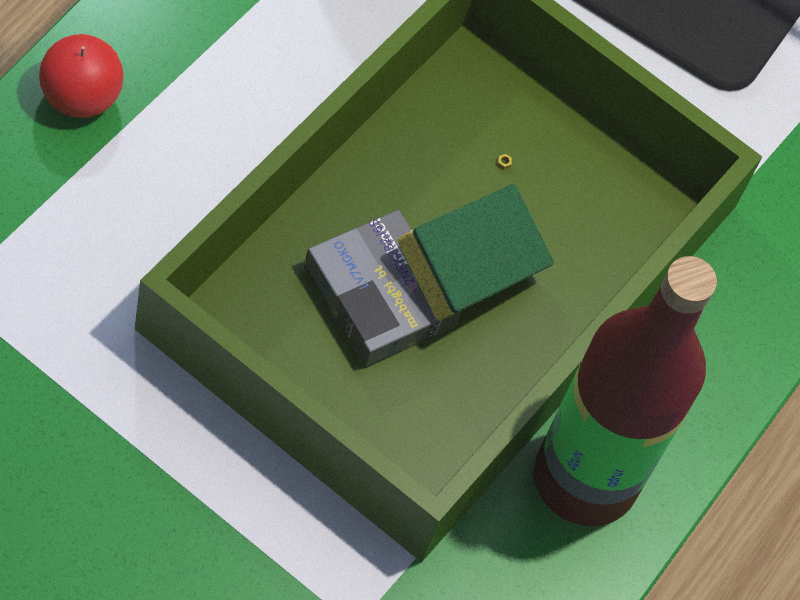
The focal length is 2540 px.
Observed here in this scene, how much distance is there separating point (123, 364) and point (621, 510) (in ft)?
1.178

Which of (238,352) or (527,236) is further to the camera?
(527,236)

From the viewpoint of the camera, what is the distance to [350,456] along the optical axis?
5.527 ft

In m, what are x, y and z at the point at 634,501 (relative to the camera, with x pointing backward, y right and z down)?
(-1.757, 0.162, 0.139)

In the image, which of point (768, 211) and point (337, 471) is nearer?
point (337, 471)

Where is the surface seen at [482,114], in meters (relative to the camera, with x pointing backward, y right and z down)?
(-1.896, 0.062, -0.138)

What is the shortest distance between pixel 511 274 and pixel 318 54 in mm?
245

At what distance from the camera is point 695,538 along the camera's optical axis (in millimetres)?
2644

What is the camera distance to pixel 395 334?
1771mm

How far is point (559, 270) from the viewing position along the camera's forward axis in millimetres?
1845

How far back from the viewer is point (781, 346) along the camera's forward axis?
1.847m

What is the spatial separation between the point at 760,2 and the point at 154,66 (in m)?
0.474

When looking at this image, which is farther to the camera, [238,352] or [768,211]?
[768,211]

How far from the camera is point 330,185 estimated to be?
72.81 inches

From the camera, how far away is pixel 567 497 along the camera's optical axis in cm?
173.2

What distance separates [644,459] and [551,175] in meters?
0.297

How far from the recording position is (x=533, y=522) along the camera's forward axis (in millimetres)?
1755

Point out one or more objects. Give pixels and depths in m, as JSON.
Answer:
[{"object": "box", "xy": [374, 289], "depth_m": 1.785}, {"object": "sponge", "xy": [475, 251], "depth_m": 1.777}]
